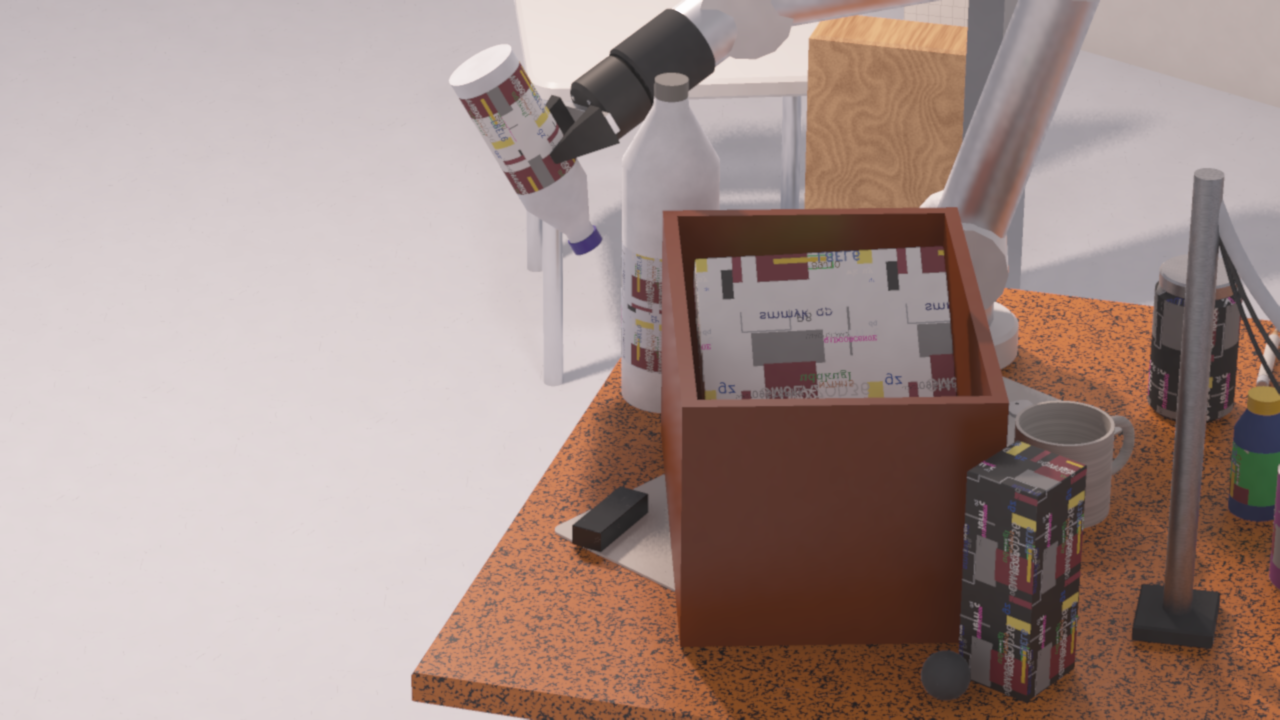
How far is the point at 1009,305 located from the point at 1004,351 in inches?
5.91

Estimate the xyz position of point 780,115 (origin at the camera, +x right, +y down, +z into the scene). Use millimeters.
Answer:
(229, -399, 6407)

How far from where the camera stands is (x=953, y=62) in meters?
4.934

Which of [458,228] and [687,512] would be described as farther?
[458,228]

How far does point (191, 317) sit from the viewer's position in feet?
18.765

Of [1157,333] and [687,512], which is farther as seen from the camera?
[1157,333]

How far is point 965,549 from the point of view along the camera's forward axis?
10.229 feet

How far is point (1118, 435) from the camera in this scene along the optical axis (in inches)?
139.76

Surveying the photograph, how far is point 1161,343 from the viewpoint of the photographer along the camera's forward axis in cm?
354.8

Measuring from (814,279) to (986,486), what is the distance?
0.271 m

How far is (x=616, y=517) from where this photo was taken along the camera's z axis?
3.363m

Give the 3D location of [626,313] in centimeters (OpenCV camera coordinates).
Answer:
(-1.2, -4.2, 356.7)

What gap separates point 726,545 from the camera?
3.166 metres

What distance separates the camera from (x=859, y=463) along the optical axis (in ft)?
10.291

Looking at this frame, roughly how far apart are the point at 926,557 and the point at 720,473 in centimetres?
18.6

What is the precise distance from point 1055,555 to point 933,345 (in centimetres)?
23.0

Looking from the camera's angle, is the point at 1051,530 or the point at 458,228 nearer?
the point at 1051,530

